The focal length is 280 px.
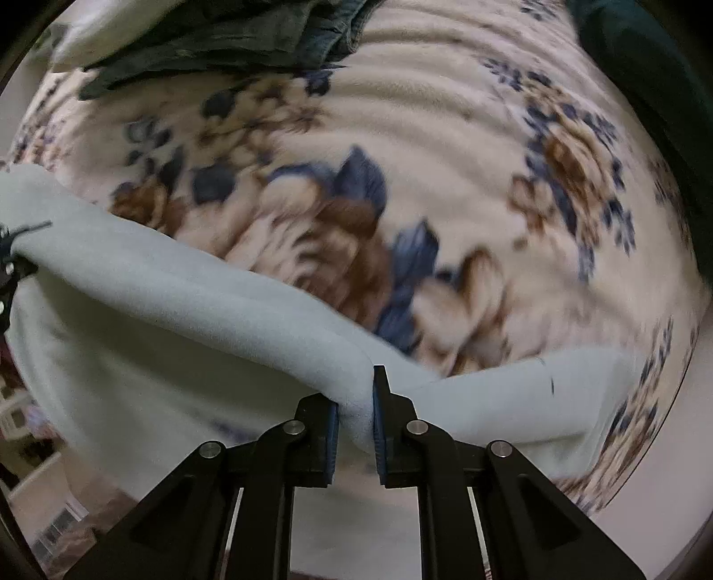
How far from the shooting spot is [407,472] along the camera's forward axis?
62mm

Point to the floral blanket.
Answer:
(446, 134)
